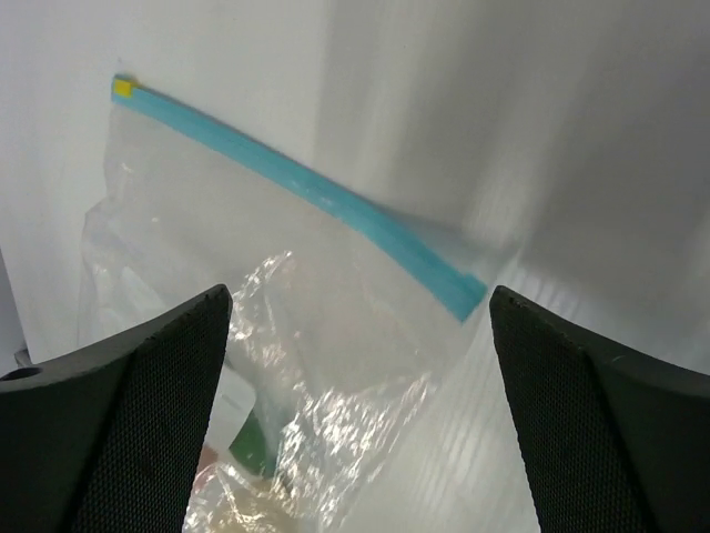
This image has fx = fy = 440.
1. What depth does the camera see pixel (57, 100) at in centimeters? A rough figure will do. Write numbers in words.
thirty-one centimetres
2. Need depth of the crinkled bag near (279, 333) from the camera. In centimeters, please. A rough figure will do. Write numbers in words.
twenty-four centimetres
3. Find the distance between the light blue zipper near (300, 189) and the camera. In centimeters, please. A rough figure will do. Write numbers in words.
twenty centimetres
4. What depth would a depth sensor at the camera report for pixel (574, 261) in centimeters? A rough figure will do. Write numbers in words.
fourteen centimetres
